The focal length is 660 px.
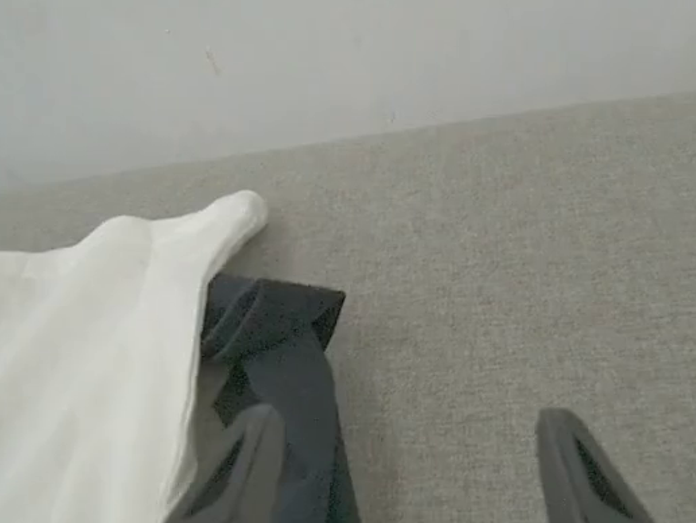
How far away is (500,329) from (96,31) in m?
0.392

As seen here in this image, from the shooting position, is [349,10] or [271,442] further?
[349,10]

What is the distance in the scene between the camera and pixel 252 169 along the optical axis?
1.290ft

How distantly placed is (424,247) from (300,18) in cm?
25.8

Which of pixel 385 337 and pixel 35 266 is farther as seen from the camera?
pixel 35 266

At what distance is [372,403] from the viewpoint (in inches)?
9.19

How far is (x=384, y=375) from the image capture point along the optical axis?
242mm

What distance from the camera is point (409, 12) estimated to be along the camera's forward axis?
0.476m

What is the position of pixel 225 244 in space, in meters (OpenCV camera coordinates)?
(-0.054, -0.006, 0.302)

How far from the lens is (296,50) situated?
503mm

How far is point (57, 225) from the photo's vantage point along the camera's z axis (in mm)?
381

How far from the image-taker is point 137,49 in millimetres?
511

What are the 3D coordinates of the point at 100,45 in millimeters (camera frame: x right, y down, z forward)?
(-175, -152, 510)

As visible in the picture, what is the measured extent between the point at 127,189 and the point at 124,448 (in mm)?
202

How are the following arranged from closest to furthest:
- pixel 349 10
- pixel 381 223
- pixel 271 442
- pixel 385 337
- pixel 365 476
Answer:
1. pixel 271 442
2. pixel 365 476
3. pixel 385 337
4. pixel 381 223
5. pixel 349 10

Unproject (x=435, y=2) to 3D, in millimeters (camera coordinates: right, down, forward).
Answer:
(60, -174, 469)

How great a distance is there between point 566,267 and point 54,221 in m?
0.279

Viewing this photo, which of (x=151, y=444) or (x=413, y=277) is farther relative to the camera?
(x=413, y=277)

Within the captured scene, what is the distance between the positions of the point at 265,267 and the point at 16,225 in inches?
6.84

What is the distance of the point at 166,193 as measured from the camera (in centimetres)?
38.6

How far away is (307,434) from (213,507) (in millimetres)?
119

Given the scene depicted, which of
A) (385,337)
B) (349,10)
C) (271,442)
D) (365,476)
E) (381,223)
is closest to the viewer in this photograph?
(271,442)

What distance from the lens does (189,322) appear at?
0.257 metres
